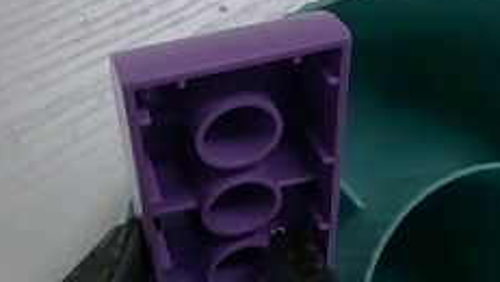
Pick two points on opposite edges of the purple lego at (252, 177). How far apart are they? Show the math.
True size: about 3.1 cm
Endpoints: (138, 200), (340, 160)
Size in the image = sqrt((340 - 138)^2 + (200 - 160)^2) = 206 px
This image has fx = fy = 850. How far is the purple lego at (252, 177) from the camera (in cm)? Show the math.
Depth = focal length * true size / size in the image = 850 * 3.1 / 206 = 12.8 cm
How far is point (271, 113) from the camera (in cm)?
12.2
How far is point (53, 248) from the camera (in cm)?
25.7
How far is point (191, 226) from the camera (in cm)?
14.3
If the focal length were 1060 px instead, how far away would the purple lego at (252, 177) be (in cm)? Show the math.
Depth = focal length * true size / size in the image = 1060 * 3.1 / 206 = 16.0 cm
